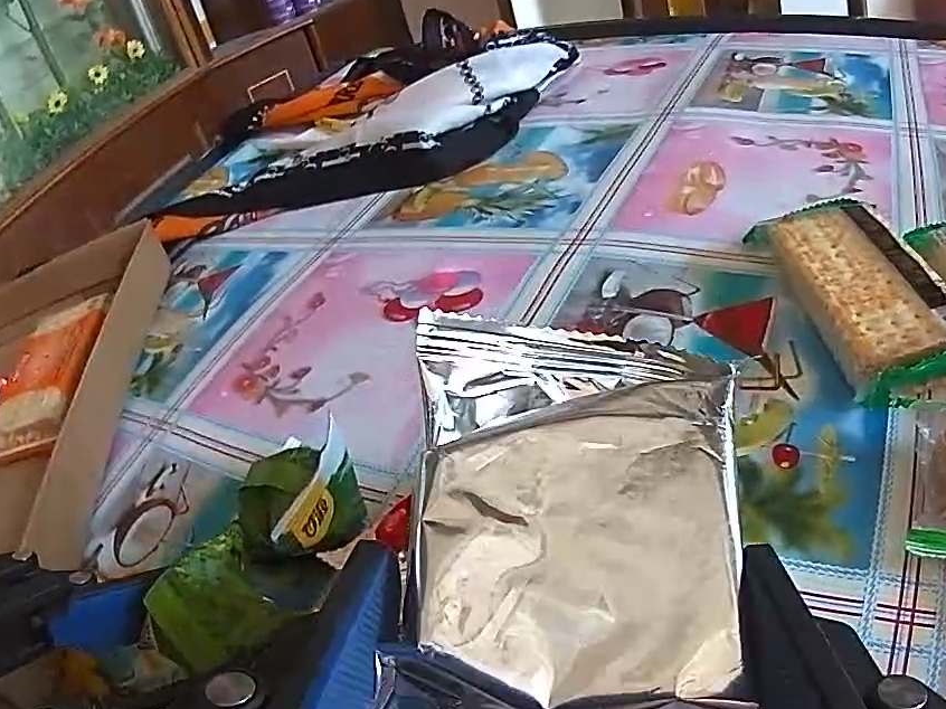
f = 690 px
Operator: To put a marker next to the green packet at [890, 322] on the side nearest the orange packet at [32, 403], should it go on the left or right of the green packet at [890, 322] in the photo?
[A] right
[B] left
Robot: [B] left
Operator: Suppose the silver foil packet at [573, 549] is centered in the frame; which way should the camera turn to center the green packet at [890, 322] instead, right or left?
[A] right
[B] left
Robot: [A] right
Operator: With depth measured from the camera, does `depth(the orange packet at [32, 403]) < depth(the silver foil packet at [573, 549])` hold?
[A] yes
[B] no
Robot: [B] no
Operator: Putting the orange packet at [32, 403] into the spot the silver foil packet at [573, 549] currently occupies means moving it which way in the image, left or right?
[A] left
[B] right
Robot: [B] right
Operator: If a lamp at the camera lit two equally pale objects, which would get less light, the orange packet at [32, 403] or the silver foil packet at [573, 549]?
[A] the silver foil packet
[B] the orange packet
Robot: [B] the orange packet
Operator: To crop the silver foil packet at [573, 549] out of the photo while keeping the green packet at [890, 322], which edge should you trim from: bottom or top?
[A] top
[B] bottom
Robot: [B] bottom
